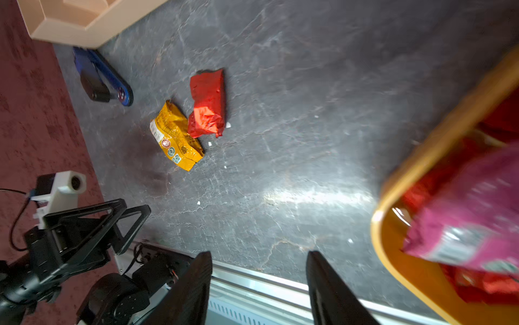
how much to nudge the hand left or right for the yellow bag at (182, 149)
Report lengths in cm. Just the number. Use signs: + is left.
12.3
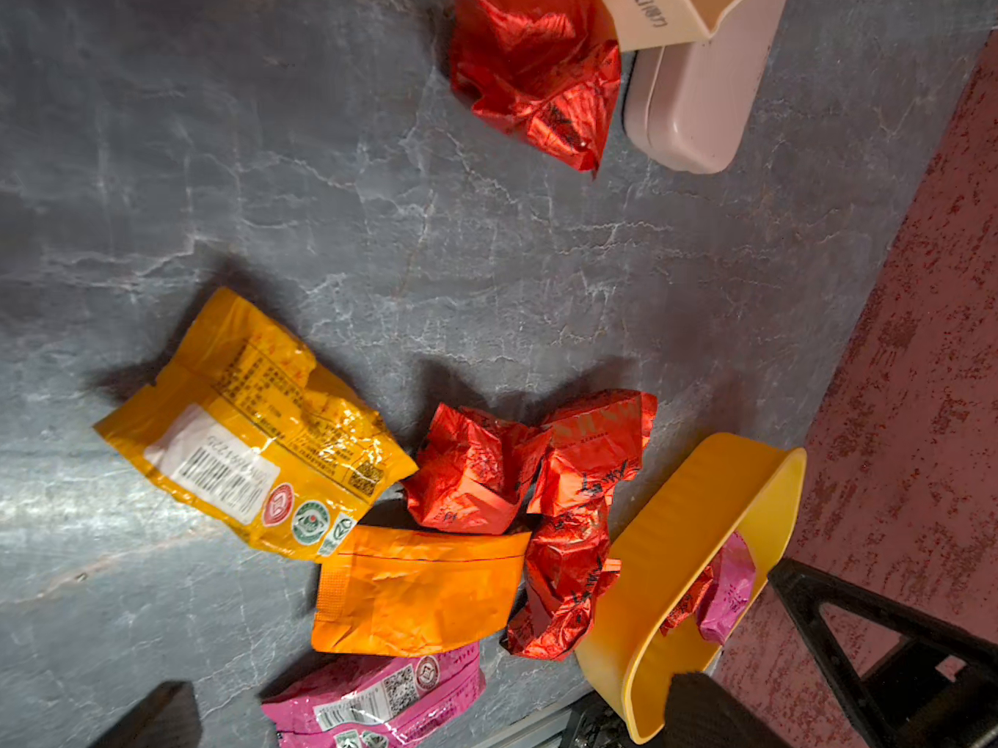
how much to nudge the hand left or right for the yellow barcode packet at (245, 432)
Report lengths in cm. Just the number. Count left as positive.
5.5
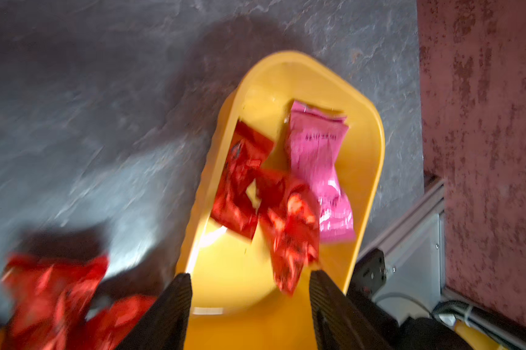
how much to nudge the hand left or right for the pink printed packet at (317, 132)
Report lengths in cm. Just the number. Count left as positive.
-6.2
